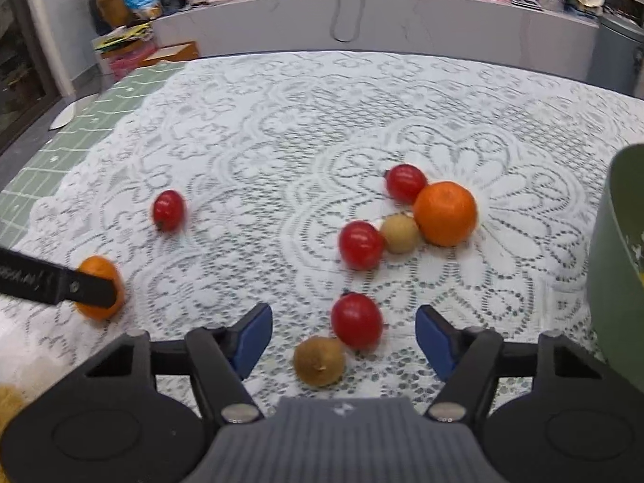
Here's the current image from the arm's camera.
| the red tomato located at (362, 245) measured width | 2.8 cm |
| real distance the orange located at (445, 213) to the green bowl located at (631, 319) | 13.1 cm |
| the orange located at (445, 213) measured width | 4.2 cm |
